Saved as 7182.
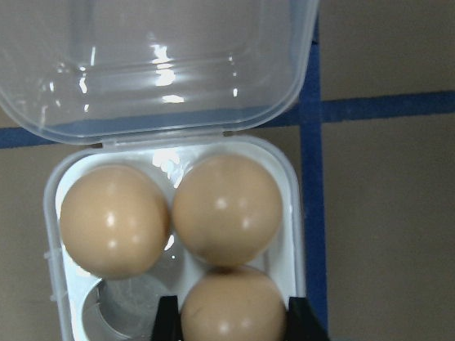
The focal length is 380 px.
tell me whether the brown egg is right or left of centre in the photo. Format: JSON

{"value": "left"}

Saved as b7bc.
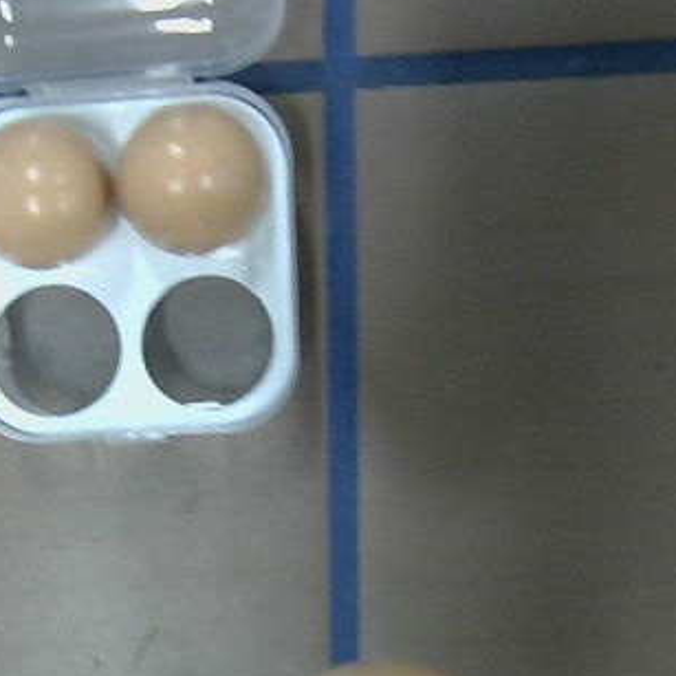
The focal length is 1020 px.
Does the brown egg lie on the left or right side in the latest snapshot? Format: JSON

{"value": "left"}

